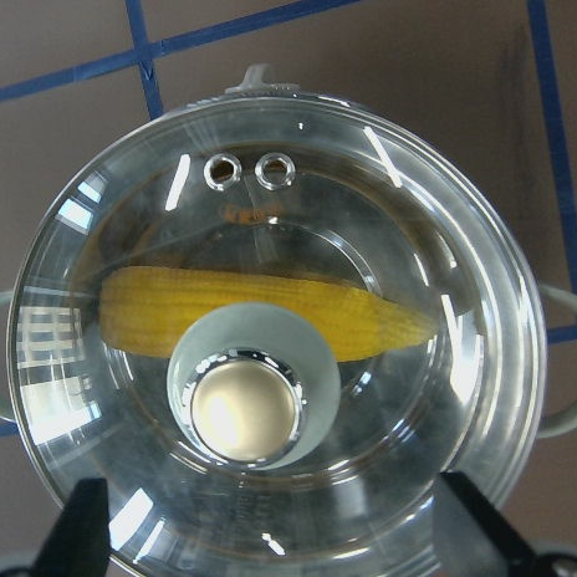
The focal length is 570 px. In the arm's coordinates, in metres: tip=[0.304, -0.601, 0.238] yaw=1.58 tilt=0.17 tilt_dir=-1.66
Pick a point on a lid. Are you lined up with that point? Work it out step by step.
Lid: at (250, 459)
Spot straight below the gripper: (279, 438)
Gap right in the picture ≈ -0.010 m
Gap up in the picture ≈ -0.008 m
Picture right, in the arm's axes = (cos(yaw), sin(yaw)) = (cos(1.58), sin(1.58)) = (-0.009, 1.000)
Picture up, in the arm's axes = (-sin(yaw), cos(yaw)) = (-1.000, -0.009)
Move = gap right × picture right + gap up × picture up = -0.010 × (-0.009, 1.000) + (-0.008) × (-1.000, -0.009) = (0.008, -0.010) m
Goal = tip + move = (0.304, -0.601) + (0.008, -0.010) = (0.312, -0.611) m
Distance to move = √(0.008² + (-0.010)²) = 0.013 m
Lined up (within 0.02 m)? 0.013 < 0.02, so yes
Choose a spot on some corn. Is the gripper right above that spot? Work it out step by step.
Corn: at (151, 304)
Spot straight below the gripper: (279, 438)
Gap right in the picture ≈ -0.076 m
Gap up in the picture ≈ 0.035 m
Picture right, in the arm's axes = (cos(yaw), sin(yaw)) = (cos(1.58), sin(1.58)) = (-0.009, 1.000)
Picture up, in the arm's axes = (-sin(yaw), cos(yaw)) = (-1.000, -0.009)
Move = gap right × picture right + gap up × picture up = -0.076 × (-0.009, 1.000) + 0.035 × (-1.000, -0.009) = (-0.034, -0.076) m
Goal = tip + move = (0.304, -0.601) + (-0.034, -0.076) = (0.270, -0.677) m
Distance to move = √((-0.034)² + (-0.076)²) = 0.083 m
Lined up (within 0.02 m)? 0.083 ≥ 0.02, so no
